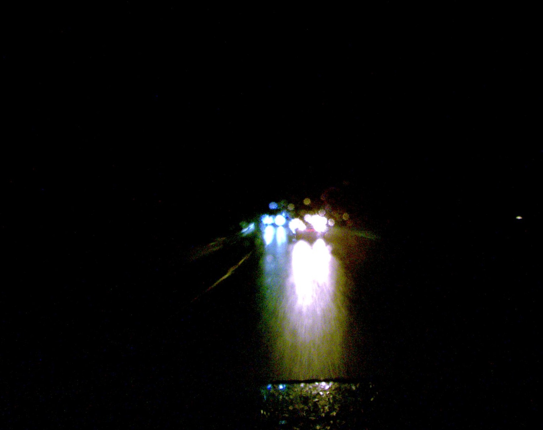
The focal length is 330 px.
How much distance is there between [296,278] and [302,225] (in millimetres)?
11562

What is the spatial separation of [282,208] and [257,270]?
178ft

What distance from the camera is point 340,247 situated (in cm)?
1398

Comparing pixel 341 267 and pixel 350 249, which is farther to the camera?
pixel 350 249

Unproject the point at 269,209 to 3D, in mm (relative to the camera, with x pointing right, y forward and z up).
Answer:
(-303, 68984, 1153)

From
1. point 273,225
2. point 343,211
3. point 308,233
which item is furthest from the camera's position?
point 343,211

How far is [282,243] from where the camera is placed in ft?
57.8

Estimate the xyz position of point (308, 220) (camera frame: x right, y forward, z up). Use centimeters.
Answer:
(246, 2180, -40)

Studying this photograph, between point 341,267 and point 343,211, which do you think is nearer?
point 341,267

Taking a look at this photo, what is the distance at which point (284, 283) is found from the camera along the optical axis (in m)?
7.87

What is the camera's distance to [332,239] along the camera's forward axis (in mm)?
17624

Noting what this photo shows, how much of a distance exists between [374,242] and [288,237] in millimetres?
7824

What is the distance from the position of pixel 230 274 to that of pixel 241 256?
3.51 metres

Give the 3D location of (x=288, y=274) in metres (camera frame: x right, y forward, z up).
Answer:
(0.47, 9.08, -1.64)

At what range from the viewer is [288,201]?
62070 millimetres

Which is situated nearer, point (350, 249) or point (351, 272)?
point (351, 272)

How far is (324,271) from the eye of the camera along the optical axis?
9049mm

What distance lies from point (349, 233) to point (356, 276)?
13484mm

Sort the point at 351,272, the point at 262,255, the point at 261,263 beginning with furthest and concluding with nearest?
the point at 262,255 > the point at 261,263 > the point at 351,272

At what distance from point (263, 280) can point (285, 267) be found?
165 cm

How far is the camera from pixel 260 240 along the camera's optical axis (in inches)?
769

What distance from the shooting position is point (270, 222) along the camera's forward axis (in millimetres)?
39309

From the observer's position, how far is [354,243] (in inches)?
611
